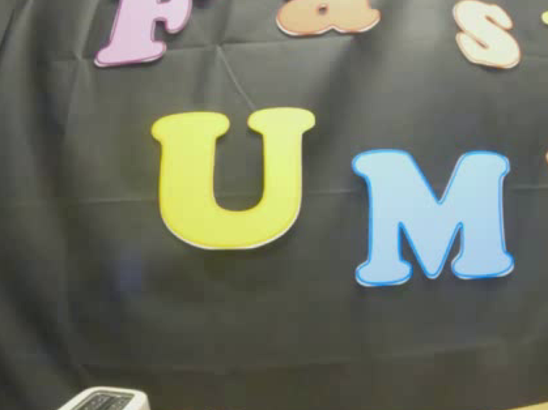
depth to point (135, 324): 85.3 cm
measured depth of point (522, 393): 78.0 cm
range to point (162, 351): 84.5 cm
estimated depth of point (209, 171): 86.7 cm
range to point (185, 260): 85.9 cm
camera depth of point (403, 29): 87.5 cm
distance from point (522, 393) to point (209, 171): 94.1 cm
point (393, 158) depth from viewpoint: 85.2 cm
